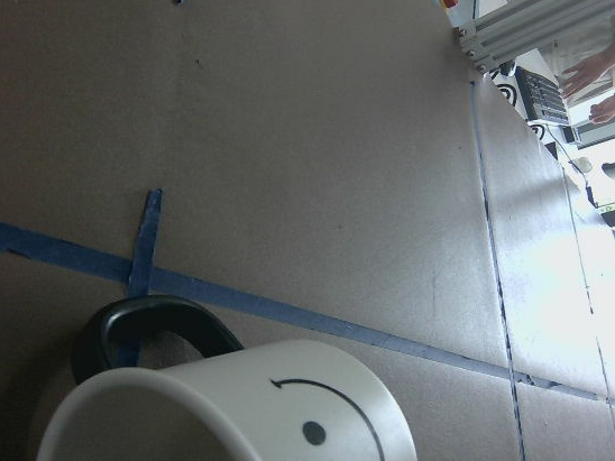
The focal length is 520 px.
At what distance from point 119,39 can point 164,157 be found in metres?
0.055

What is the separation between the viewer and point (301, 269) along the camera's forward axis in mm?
290

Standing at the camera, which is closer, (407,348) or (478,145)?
(407,348)

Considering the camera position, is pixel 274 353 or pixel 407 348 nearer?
pixel 274 353

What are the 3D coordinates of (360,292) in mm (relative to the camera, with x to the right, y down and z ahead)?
(34, 39, 331)

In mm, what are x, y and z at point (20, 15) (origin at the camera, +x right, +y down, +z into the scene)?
(-109, -82, 200)

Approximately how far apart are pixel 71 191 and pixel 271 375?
11.1cm

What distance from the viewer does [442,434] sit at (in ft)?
1.205

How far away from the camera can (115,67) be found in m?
0.227

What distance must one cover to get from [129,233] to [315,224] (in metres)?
0.126

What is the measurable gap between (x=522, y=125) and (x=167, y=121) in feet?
2.117

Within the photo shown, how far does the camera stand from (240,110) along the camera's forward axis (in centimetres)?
28.3

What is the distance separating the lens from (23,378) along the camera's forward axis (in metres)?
0.169

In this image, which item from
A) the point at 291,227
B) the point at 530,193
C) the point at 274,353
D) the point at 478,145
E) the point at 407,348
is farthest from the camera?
the point at 530,193

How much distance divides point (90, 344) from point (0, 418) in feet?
0.108

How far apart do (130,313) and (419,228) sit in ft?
0.911

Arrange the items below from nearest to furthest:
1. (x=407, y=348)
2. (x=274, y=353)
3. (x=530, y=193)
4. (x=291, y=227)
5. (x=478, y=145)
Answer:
(x=274, y=353)
(x=291, y=227)
(x=407, y=348)
(x=478, y=145)
(x=530, y=193)

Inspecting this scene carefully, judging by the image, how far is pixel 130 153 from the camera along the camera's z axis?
22.2cm

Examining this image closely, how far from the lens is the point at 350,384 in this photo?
0.158 meters

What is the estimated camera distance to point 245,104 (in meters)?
0.287

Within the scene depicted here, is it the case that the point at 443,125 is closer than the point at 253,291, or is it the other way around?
the point at 253,291

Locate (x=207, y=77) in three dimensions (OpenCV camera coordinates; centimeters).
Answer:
(-5.2, -7.8, 26.8)

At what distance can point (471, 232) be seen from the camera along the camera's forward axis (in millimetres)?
502
